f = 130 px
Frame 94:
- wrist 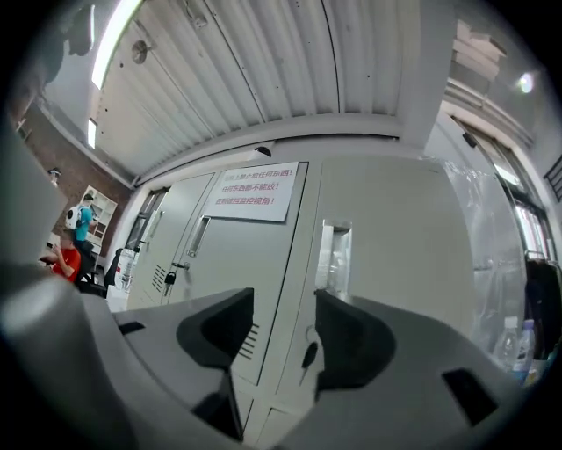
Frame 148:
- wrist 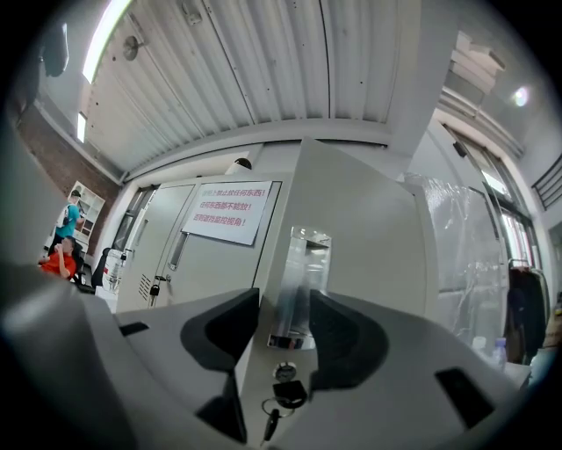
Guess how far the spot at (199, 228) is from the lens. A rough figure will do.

29 centimetres.

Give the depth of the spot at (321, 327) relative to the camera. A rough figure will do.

7 centimetres.

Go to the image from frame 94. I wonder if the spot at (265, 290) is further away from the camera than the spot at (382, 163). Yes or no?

No.

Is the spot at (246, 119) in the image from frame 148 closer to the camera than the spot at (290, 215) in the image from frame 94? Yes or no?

No.

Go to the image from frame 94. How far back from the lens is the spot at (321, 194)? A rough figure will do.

23 centimetres.

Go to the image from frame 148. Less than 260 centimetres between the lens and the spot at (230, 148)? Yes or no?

Yes.

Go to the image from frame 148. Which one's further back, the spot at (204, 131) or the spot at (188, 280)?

The spot at (204, 131).

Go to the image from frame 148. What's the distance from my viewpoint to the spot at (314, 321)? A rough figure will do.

8 centimetres.

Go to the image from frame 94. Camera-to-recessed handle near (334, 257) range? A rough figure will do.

17 centimetres.

